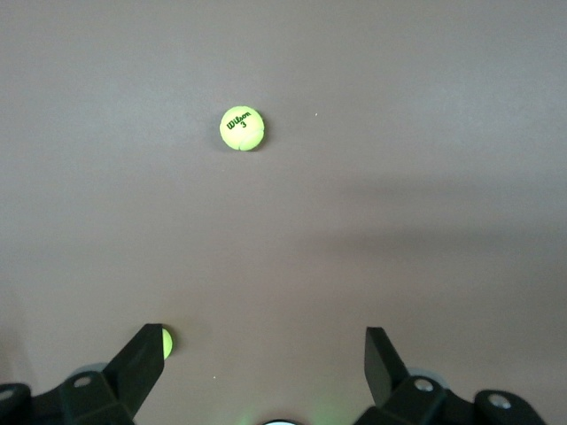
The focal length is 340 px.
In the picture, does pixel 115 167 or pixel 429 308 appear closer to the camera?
pixel 115 167

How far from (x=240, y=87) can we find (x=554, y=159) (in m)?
0.548

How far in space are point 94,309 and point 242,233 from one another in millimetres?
319

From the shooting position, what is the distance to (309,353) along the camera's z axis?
657 mm

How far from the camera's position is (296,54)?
1.810ft

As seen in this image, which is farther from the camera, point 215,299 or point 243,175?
point 215,299

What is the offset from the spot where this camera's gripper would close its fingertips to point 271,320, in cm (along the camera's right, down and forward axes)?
(-1.7, 13.2, 47.9)

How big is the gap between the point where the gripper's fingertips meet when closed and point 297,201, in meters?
0.445

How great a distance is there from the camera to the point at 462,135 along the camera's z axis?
0.577m

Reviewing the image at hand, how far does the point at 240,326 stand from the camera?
0.646 metres

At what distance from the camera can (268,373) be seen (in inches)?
26.20

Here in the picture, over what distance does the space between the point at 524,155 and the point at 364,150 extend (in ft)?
0.909

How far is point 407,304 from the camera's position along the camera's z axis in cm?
63.7

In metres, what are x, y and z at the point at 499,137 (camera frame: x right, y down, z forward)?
(0.361, -0.133, 0.578)

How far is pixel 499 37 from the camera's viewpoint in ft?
1.792

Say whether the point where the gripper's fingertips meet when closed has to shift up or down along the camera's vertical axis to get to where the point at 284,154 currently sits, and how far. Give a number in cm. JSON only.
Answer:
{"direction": "up", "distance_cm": 16.7}

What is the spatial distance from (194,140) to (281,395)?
1.682 feet

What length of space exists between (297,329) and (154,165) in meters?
0.394

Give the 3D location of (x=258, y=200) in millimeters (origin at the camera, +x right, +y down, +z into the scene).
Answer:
(-49, -27, 599)

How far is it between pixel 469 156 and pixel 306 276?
35.2 centimetres

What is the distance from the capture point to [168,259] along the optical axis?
24.42 inches

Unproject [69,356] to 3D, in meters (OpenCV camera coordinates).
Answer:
(-0.420, 0.272, 0.659)

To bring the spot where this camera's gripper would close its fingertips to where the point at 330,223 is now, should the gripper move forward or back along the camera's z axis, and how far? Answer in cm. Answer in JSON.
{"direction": "forward", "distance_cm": 44.3}

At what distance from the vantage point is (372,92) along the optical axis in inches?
22.17
